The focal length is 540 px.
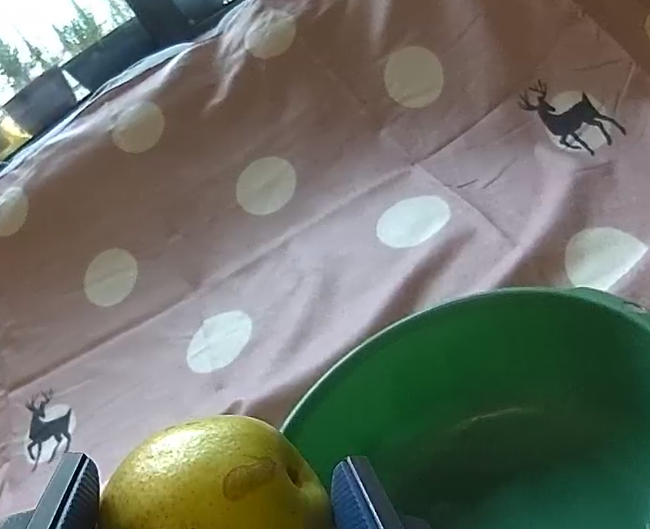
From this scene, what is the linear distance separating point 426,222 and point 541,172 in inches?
4.63

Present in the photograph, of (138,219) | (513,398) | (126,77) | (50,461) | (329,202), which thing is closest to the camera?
(513,398)

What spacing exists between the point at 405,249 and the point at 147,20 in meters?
1.005

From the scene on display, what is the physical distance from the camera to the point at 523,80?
1.663ft

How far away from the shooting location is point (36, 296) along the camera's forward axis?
0.577 m

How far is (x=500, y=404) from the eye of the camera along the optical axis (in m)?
0.280

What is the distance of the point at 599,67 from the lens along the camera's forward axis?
1.525ft

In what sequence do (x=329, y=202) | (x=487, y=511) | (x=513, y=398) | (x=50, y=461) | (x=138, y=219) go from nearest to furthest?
(x=487, y=511), (x=513, y=398), (x=50, y=461), (x=329, y=202), (x=138, y=219)

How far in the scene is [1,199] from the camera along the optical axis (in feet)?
2.011

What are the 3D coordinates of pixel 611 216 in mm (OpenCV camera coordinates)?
(223, -41, 378)

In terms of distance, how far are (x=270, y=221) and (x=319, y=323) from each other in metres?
0.170

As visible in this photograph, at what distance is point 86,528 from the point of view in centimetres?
9.0

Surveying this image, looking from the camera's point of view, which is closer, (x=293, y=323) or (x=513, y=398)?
(x=513, y=398)

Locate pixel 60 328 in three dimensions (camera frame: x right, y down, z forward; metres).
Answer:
(-0.292, 0.067, 0.551)

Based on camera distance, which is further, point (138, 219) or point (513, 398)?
point (138, 219)

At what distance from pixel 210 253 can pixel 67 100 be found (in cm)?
95.8

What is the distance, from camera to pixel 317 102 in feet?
1.936

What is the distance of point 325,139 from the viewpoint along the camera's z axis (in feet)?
1.904

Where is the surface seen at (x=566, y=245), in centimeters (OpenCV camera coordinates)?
(17.6, -1.8, 36.7)

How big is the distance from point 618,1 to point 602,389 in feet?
1.479

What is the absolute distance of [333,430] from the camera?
0.892ft

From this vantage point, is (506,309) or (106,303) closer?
(506,309)

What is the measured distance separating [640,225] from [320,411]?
28.0cm
